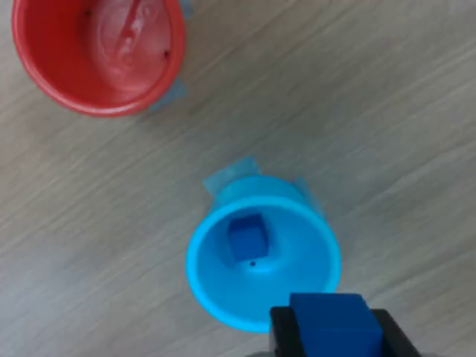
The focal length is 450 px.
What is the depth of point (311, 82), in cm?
33.0
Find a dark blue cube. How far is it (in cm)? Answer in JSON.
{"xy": [338, 325], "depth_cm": 14.2}
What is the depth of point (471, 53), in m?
0.32
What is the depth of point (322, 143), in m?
0.34
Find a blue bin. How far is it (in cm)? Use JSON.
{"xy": [239, 289], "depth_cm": 34.1}
